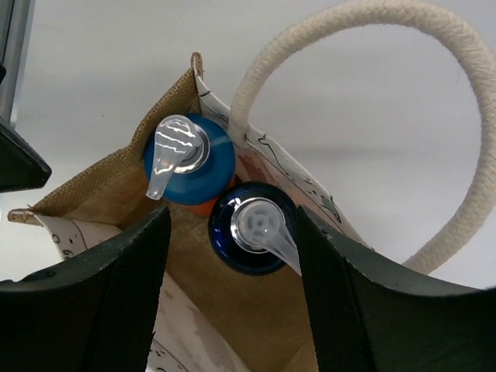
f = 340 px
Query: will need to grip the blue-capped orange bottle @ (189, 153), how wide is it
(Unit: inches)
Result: Best guess: 2.1 inches.
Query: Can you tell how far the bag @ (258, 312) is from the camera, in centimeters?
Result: Around 30.6 centimeters.
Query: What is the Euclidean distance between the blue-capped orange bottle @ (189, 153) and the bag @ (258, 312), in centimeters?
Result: 20.7 centimeters or so.
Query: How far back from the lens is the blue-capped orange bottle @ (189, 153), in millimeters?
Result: About 158 millimeters from the camera.
